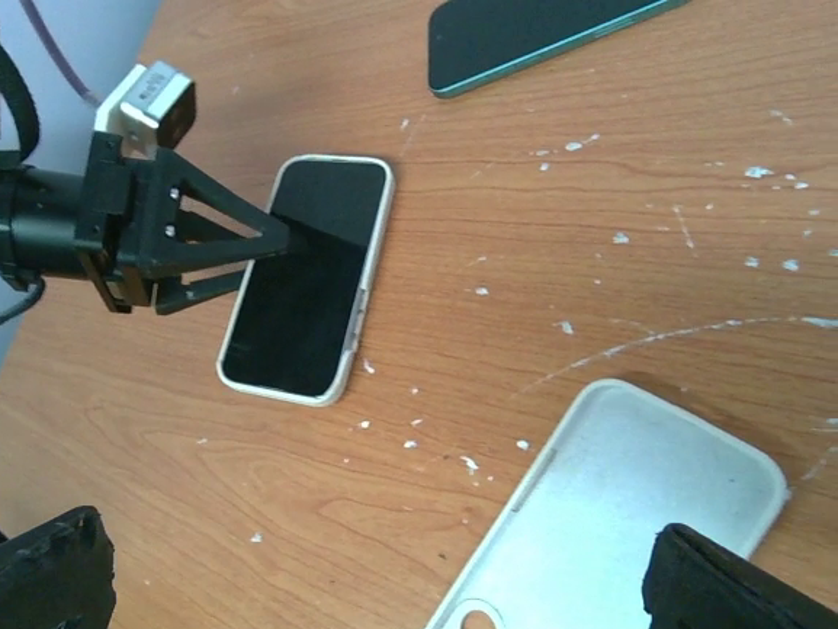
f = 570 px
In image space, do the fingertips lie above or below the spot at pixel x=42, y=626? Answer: In the photo, the fingertips are above the spot at pixel x=42, y=626.
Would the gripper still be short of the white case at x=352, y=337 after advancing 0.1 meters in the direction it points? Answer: yes
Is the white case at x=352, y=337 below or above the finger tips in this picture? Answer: The white case at x=352, y=337 appears above the finger tips in the picture.
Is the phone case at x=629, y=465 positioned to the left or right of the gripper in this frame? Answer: Hmm, right.
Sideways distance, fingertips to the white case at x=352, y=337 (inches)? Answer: Maybe 0.6 inches left.
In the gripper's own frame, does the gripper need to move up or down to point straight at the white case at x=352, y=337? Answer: It's down in the gripper's frame.
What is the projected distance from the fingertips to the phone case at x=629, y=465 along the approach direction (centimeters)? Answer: Estimated 10.3 centimeters.
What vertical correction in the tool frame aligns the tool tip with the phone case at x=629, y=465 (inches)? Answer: Move 2.7 inches down.
